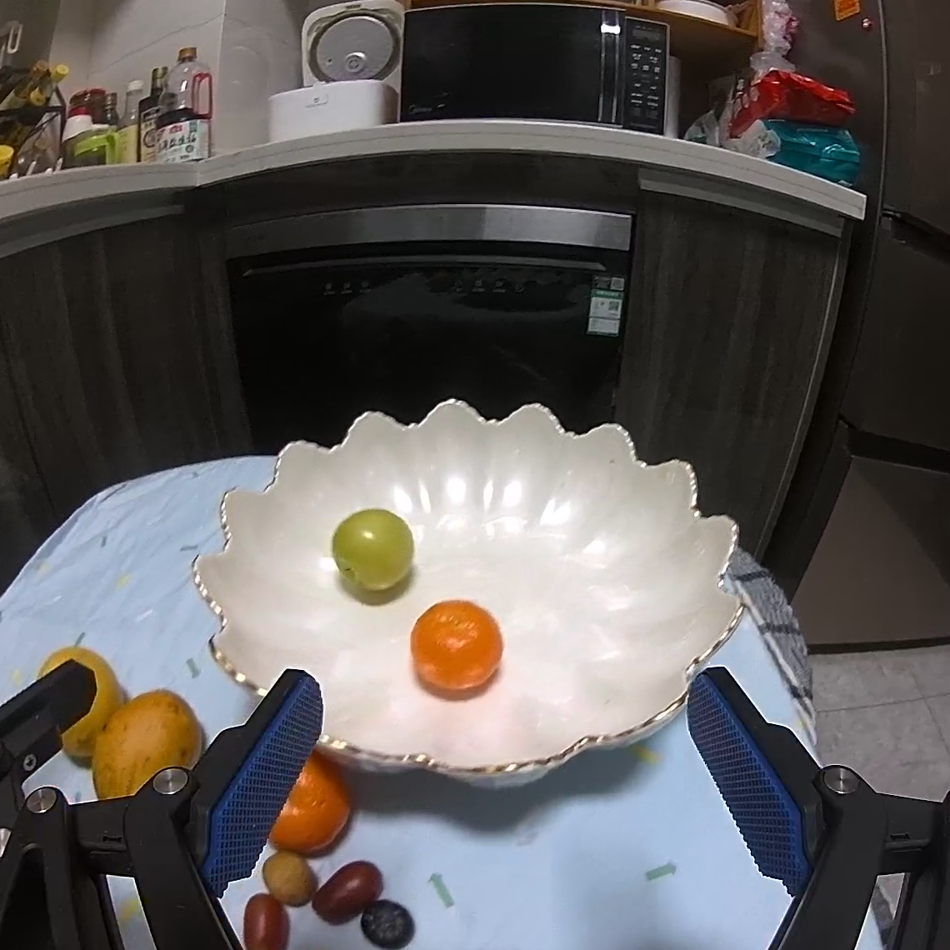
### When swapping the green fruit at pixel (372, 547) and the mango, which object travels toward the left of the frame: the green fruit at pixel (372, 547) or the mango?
the green fruit

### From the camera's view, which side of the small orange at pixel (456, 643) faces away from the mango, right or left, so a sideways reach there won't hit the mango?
right

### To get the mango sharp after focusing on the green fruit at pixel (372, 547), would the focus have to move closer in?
yes

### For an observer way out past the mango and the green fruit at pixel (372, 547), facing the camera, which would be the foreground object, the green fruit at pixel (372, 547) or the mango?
the green fruit

